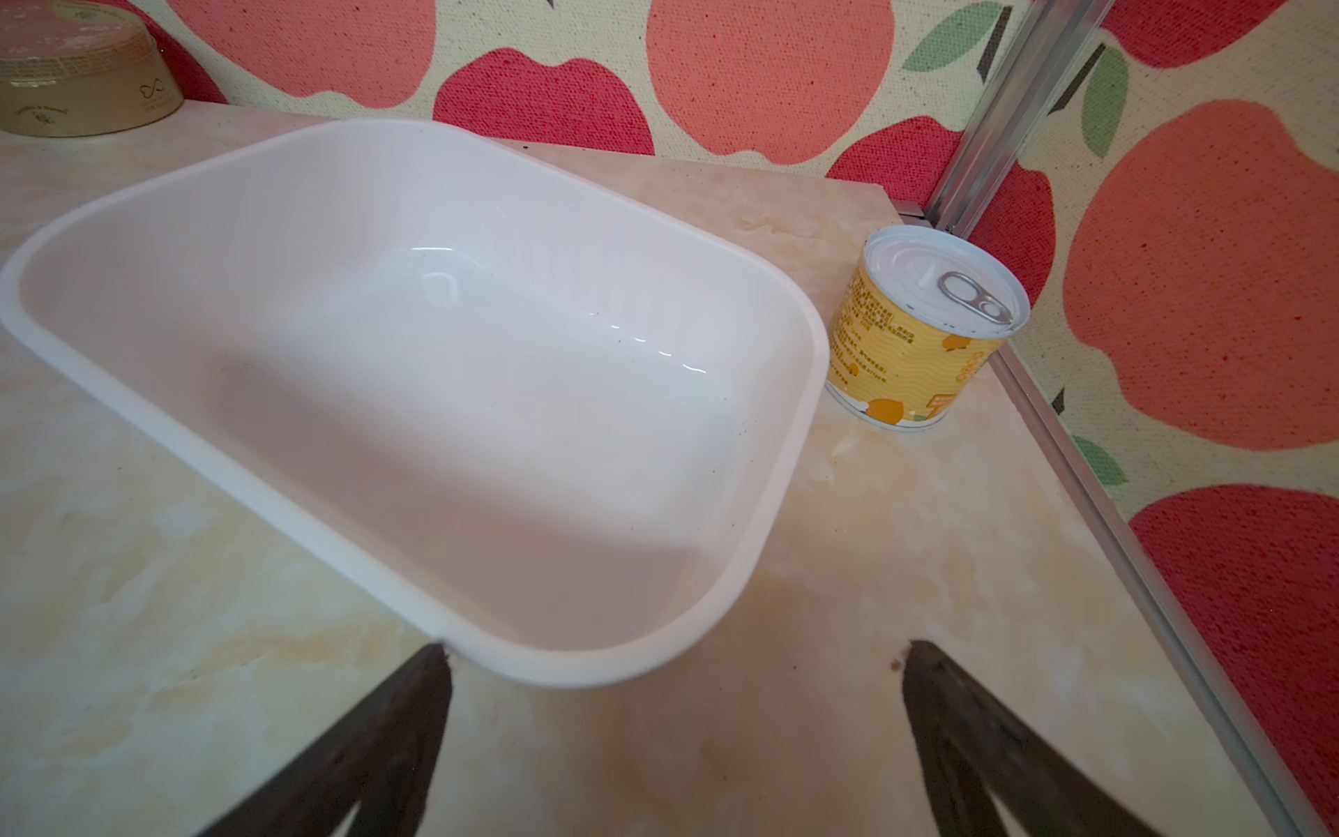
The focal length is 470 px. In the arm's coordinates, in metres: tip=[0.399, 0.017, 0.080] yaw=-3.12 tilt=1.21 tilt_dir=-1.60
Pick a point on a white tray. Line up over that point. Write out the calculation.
White tray: pixel (481, 373)
Spot straight below the gripper: (644, 737)
Offset right in the picture ≈ -0.084 m
Offset up in the picture ≈ 0.130 m
Picture right, in the arm's axes = (cos(yaw), sin(yaw)) = (cos(-3.12), sin(-3.12)) = (-1.000, -0.022)
Picture up, in the arm's axes = (-sin(yaw), cos(yaw)) = (0.022, -1.000)
Move = offset right * picture right + offset up * picture up = -0.084 * (-1.000, -0.022) + 0.130 * (0.022, -1.000) = (0.087, -0.128) m
Goal = tip + move = (0.399, 0.017) + (0.087, -0.128) = (0.486, -0.111) m
Length of the move = sqrt(0.087^2 + (-0.128)^2) = 0.155 m
Already lined up (within 0.02 m)? 0.155 >= 0.02, so no
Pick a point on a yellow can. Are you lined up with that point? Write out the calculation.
Yellow can: pixel (932, 309)
Spot straight below the gripper: (644, 737)
Offset right in the picture ≈ 0.112 m
Offset up in the picture ≈ 0.141 m
Picture right, in the arm's axes = (cos(yaw), sin(yaw)) = (cos(-3.12), sin(-3.12)) = (-1.000, -0.022)
Picture up, in the arm's axes = (-sin(yaw), cos(yaw)) = (0.022, -1.000)
Move = offset right * picture right + offset up * picture up = 0.112 * (-1.000, -0.022) + 0.141 * (0.022, -1.000) = (-0.109, -0.143) m
Goal = tip + move = (0.399, 0.017) + (-0.109, -0.143) = (0.290, -0.126) m
Length of the move = sqrt((-0.109)^2 + (-0.143)^2) = 0.180 m
Lined up (within 0.02 m)? 0.180 >= 0.02, so no
